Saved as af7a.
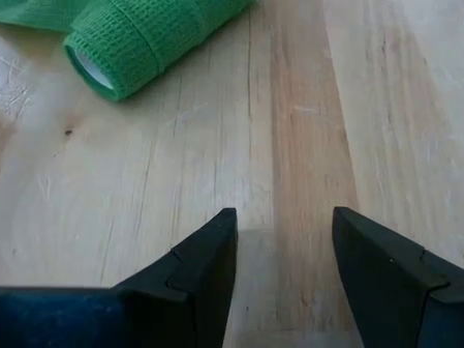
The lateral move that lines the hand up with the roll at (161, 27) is 4.6 cm left.
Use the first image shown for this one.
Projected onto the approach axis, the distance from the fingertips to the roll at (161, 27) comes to 4.7 cm.
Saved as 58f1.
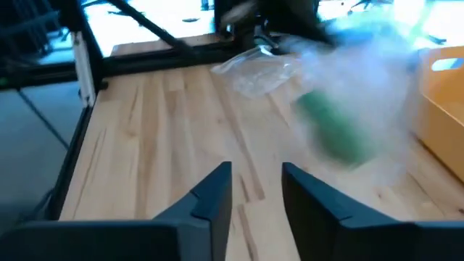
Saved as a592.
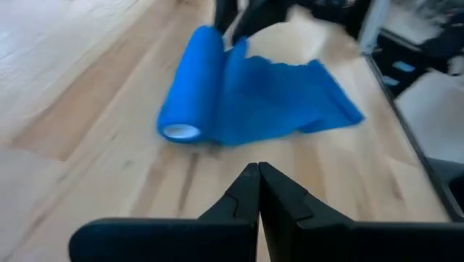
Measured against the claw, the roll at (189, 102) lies left.
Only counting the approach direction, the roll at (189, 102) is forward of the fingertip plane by 5.8 cm.
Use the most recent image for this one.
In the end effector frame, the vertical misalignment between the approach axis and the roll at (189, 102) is 2.1 cm up.
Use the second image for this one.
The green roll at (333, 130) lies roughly 35.1 cm from the fingertips.
